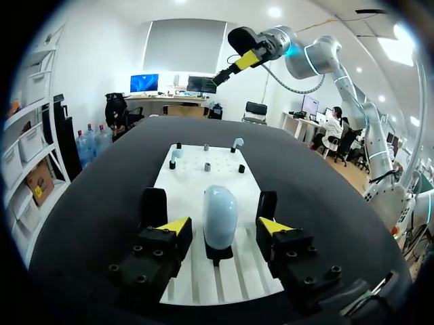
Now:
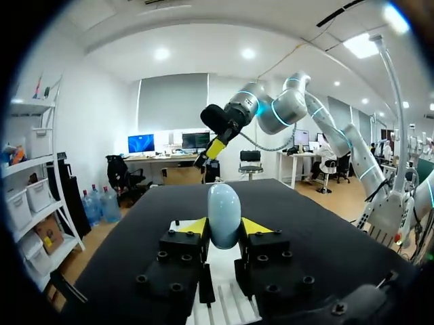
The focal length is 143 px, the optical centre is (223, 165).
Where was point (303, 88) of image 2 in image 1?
[335, 50]
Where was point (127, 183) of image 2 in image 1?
[125, 122]
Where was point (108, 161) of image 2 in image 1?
[107, 99]
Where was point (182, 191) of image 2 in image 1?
[184, 121]
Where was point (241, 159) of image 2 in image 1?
[246, 110]
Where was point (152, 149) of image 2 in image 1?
[155, 89]
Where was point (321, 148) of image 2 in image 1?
[328, 122]
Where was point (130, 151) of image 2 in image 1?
[131, 90]
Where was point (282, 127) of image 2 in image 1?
[311, 74]
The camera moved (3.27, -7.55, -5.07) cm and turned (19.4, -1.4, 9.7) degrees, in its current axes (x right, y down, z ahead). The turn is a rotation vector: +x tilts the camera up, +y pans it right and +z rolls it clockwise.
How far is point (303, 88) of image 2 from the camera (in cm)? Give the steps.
In image 1: (335, 50)
Lens distortion: too large to triangulate
Depth by eye ≈ 45.6 cm
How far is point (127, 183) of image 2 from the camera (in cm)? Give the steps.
In image 1: (125, 122)
Lens distortion: too large to triangulate
Depth by eye ≈ 181.4 cm
